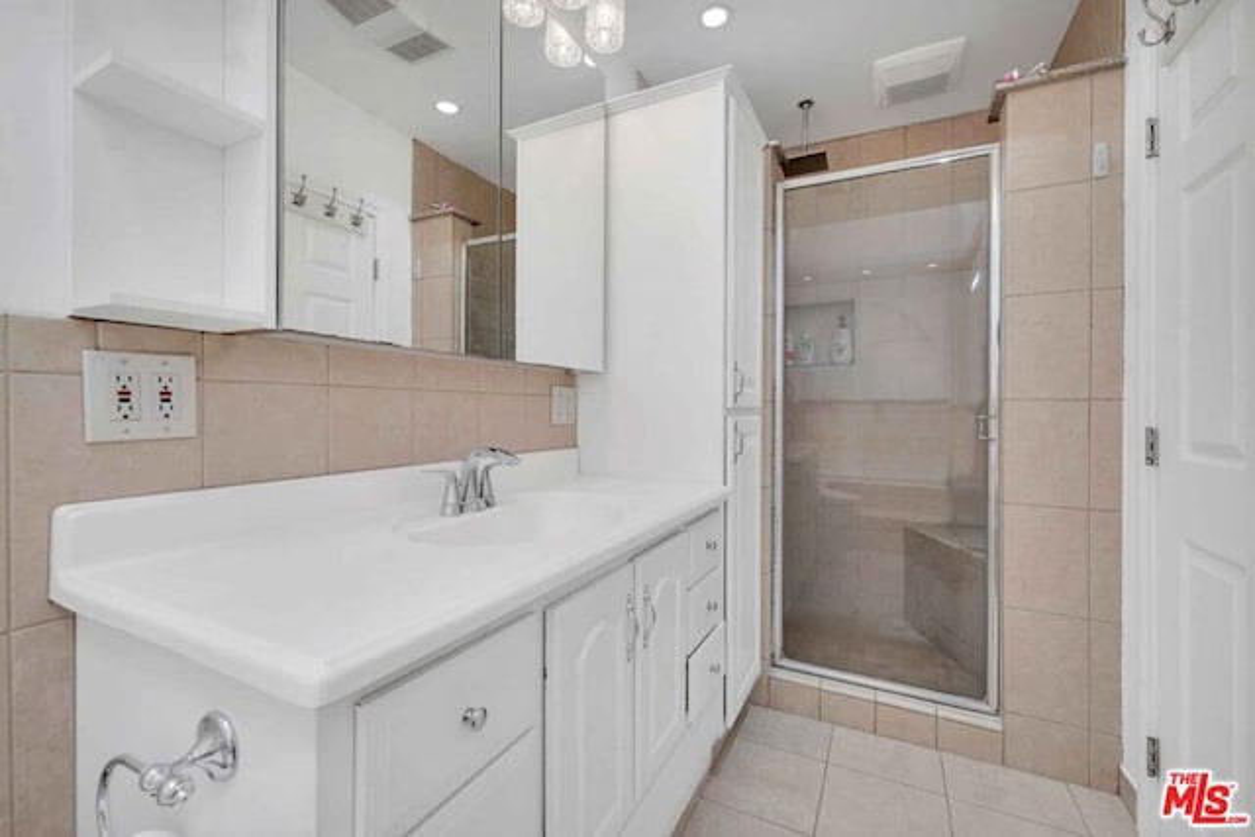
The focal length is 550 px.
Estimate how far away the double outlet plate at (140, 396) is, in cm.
79.1
